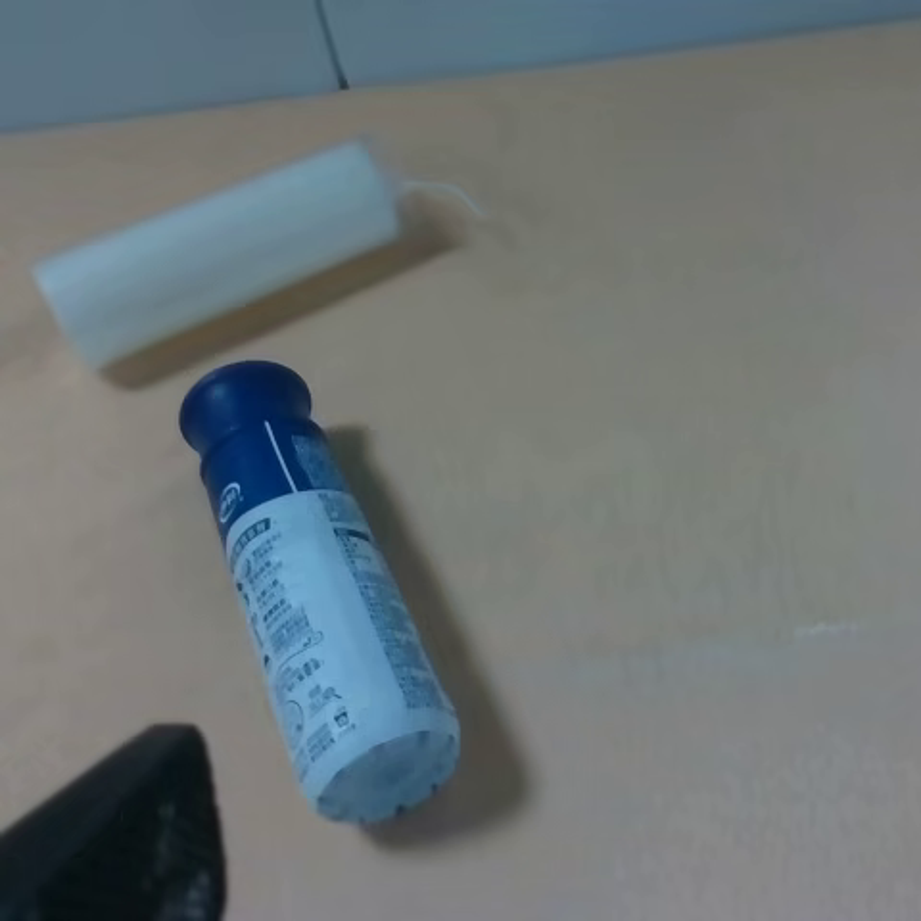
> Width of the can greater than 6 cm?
No.
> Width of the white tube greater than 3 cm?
Yes.
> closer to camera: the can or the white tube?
The can.
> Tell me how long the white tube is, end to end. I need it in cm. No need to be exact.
15 cm.
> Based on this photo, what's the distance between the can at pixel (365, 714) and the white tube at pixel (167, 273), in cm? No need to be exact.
23 cm.
